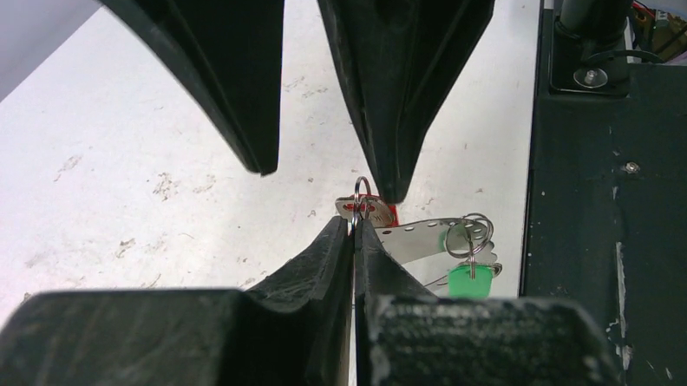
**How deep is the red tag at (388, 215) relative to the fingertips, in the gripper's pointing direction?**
~9 mm.

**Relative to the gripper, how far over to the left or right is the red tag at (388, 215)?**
14 mm right.

